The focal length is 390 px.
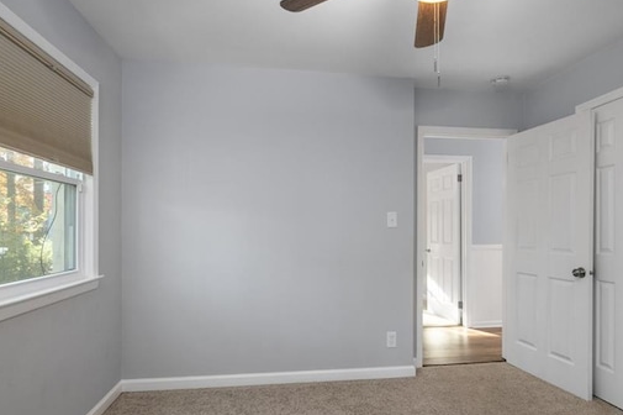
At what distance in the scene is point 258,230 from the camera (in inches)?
117

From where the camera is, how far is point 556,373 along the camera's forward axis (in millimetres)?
2769

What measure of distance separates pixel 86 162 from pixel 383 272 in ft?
7.13

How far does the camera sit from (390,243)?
3.09 m

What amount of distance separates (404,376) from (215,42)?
282 centimetres

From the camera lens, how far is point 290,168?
3.03 m

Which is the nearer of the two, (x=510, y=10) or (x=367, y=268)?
(x=510, y=10)

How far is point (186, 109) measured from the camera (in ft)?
9.73

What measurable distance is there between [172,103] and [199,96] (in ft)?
0.66

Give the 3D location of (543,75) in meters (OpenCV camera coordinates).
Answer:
(1.88, -1.06, 3.10)

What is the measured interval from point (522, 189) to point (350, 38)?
75.3 inches

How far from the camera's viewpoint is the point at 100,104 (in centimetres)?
257

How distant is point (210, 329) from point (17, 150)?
5.65 ft

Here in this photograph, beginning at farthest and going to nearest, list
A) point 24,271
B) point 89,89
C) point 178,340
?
1. point 178,340
2. point 89,89
3. point 24,271

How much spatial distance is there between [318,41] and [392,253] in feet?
5.44

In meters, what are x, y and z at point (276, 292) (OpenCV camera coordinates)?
(-0.26, 0.66, 2.97)

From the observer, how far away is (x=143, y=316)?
2856 millimetres

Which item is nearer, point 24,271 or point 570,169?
point 24,271

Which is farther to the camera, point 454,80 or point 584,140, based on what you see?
point 454,80

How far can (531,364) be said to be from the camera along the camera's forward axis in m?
3.02

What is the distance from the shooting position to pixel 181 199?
2931 millimetres

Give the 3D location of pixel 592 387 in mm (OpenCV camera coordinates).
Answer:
(1985, 1266, 2572)

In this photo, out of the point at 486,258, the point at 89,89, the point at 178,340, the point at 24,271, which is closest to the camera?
the point at 24,271
